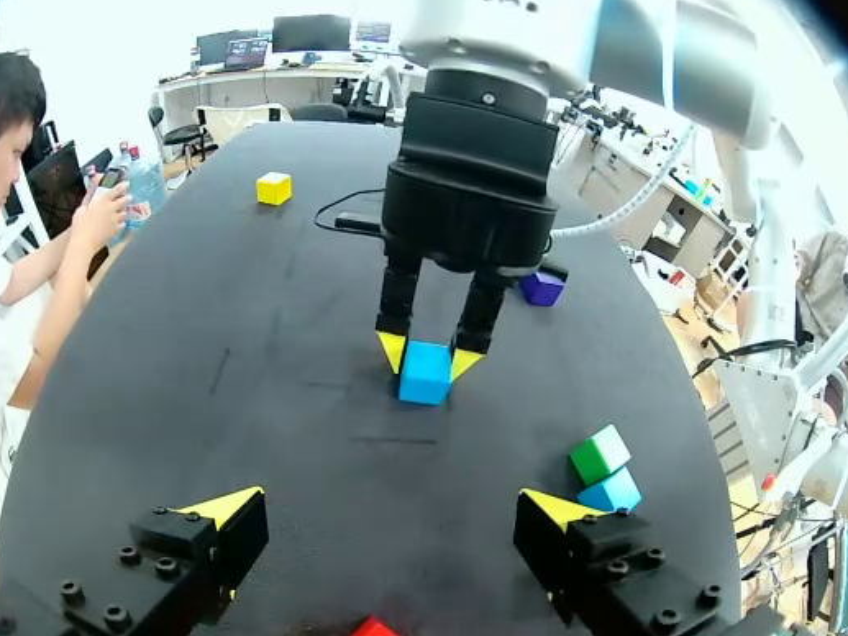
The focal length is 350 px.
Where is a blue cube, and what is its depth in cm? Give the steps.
Pixel: (427, 361)
Endpoints: (421, 403), (430, 343)
Size in the image = sqrt((430 - 421)**2 + (403 - 343)**2) = 61 px
Physical size ~ 4.1 cm
Distance = focal length * physical size / size in the image = 350 * 4.1 / 61 = 23.5 cm
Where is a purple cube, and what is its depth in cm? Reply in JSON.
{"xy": [540, 287], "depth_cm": 29.9}
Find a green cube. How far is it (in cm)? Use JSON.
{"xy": [601, 454], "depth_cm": 20.1}
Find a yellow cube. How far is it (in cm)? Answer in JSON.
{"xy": [273, 187], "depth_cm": 34.3}
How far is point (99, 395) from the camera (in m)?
0.20
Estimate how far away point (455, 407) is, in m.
0.24
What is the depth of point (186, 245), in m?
0.30
